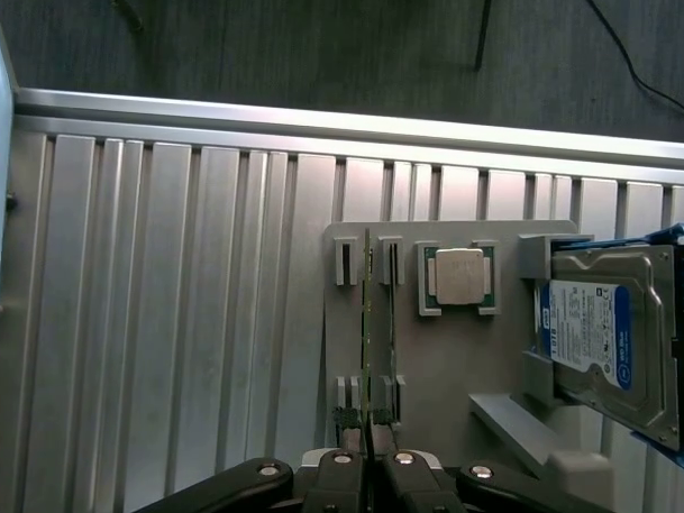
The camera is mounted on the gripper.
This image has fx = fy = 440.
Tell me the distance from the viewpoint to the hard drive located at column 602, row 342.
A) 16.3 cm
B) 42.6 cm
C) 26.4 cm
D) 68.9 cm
C

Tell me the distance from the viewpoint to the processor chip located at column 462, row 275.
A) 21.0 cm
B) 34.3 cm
B

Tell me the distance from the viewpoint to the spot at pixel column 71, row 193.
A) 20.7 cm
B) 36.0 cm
B

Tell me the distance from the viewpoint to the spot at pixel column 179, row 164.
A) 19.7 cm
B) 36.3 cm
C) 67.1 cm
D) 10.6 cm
B

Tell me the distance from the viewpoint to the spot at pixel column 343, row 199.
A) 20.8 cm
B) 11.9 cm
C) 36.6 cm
C

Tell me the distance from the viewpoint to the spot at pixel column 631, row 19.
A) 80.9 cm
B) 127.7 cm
B

